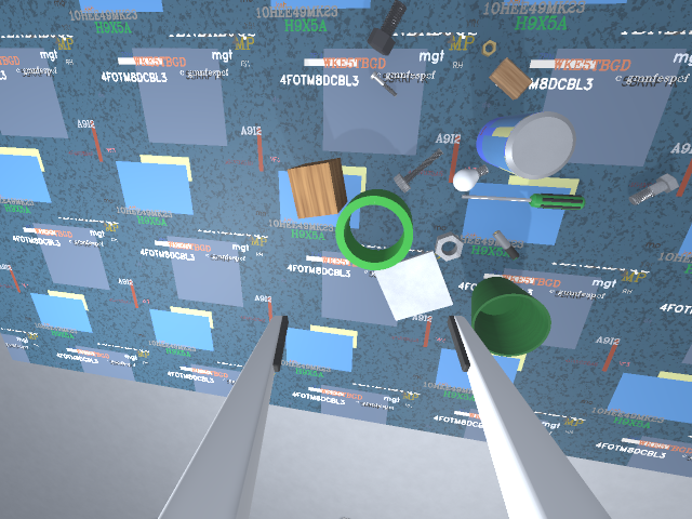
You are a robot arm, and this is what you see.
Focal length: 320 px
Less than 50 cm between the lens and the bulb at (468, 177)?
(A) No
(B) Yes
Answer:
(B) Yes
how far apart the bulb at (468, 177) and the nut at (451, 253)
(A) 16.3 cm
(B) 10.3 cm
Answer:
(B) 10.3 cm
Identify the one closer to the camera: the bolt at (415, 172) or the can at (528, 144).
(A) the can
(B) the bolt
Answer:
(A) the can
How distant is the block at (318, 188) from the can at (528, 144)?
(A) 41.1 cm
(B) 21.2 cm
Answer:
(B) 21.2 cm
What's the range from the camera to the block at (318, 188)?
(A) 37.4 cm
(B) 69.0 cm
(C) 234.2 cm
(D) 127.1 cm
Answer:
(A) 37.4 cm
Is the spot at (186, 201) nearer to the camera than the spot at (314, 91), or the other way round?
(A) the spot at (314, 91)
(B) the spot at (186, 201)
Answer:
(A) the spot at (314, 91)
